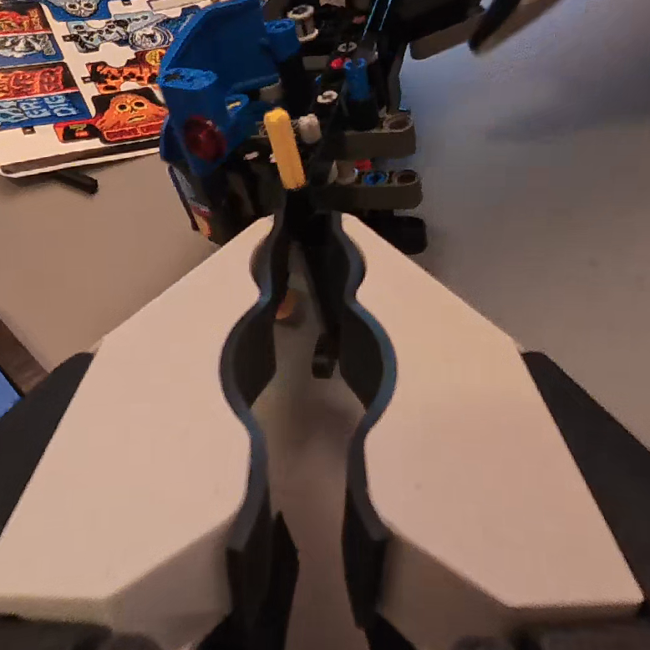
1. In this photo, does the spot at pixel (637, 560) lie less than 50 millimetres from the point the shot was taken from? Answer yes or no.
No
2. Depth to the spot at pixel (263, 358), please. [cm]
Approximately 10.6 centimetres.
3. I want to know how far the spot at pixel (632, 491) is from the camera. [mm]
It's 76 millimetres away.
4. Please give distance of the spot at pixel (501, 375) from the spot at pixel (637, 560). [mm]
It's about 29 millimetres.
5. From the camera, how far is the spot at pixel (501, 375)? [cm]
Its depth is about 9.1 centimetres.
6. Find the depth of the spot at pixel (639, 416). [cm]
It's roughly 20.2 centimetres from the lens.
